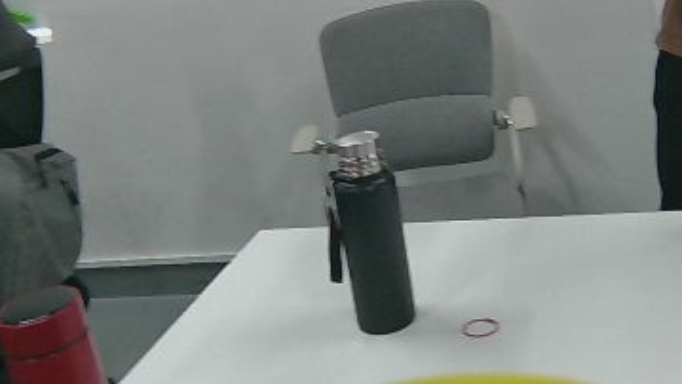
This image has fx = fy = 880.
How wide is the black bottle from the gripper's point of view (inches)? 3.2 in.
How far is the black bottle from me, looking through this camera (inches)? 37.4 in.
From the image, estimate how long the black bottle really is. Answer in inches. 9.0 in.
